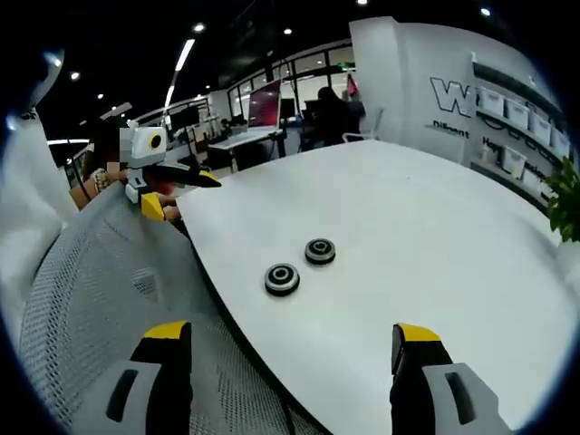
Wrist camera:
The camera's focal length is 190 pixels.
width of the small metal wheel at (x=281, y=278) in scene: 4.1 cm
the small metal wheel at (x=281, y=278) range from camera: 22.0 cm
